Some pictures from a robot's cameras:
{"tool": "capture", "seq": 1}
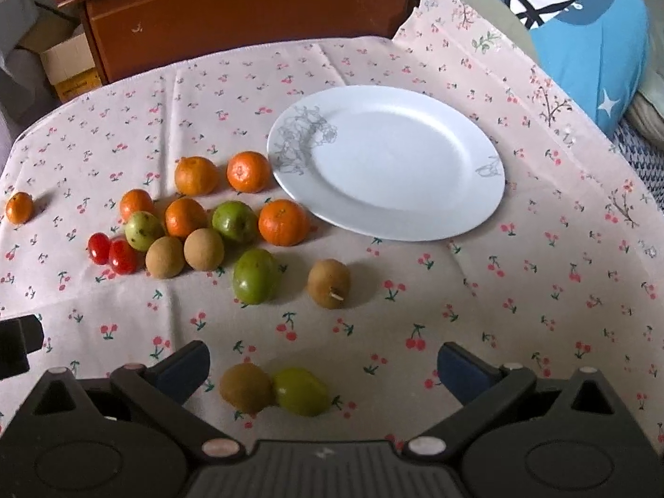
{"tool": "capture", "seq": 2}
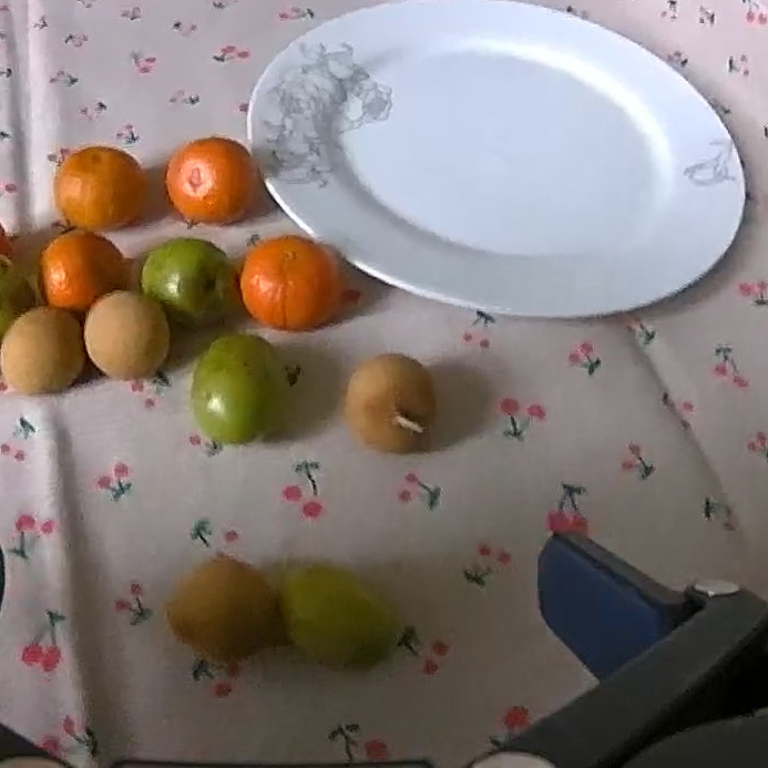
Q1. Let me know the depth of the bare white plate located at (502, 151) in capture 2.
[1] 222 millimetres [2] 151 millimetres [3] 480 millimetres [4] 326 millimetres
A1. [4] 326 millimetres

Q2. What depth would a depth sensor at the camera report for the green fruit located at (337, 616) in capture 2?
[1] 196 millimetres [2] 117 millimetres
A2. [1] 196 millimetres

